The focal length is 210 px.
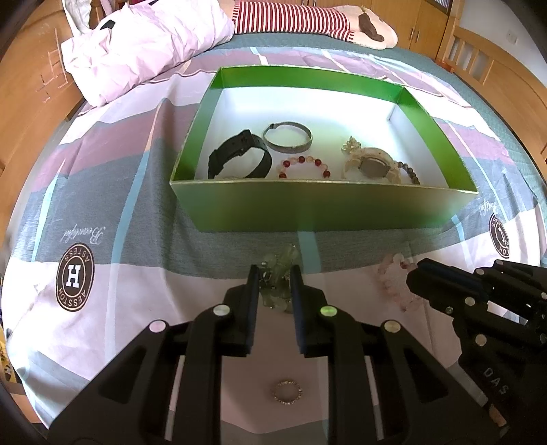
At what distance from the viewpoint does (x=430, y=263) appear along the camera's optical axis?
0.107 m

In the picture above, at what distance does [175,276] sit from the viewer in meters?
0.158

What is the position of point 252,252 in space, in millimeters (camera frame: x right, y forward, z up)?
(-18, 177, -29)

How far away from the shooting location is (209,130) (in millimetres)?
204

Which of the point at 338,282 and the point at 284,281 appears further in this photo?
the point at 338,282

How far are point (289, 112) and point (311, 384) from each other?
0.321 metres

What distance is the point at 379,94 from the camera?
0.815ft

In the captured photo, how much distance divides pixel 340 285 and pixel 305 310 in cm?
9.4

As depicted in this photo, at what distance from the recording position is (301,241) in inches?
7.24

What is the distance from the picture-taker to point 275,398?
0.116 metres

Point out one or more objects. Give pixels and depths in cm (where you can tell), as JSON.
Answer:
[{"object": "bed sheet", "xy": [102, 212], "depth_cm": 19.0}, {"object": "green box", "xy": [321, 205], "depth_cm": 15.0}, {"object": "pink pillow", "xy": [143, 41]}, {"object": "black watch", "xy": [239, 157]}, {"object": "pale green stone bracelet", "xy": [277, 263]}, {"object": "beige watch", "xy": [372, 164], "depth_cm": 19.9}]

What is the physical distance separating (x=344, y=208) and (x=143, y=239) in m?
0.184

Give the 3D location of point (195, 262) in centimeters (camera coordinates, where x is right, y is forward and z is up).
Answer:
(-6.7, 17.0, -3.8)

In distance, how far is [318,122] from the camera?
270mm

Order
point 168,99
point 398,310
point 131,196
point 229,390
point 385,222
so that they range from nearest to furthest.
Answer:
1. point 229,390
2. point 398,310
3. point 385,222
4. point 131,196
5. point 168,99

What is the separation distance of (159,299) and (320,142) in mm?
247

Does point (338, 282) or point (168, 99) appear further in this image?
point (168, 99)

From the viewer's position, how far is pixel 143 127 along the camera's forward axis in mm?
268
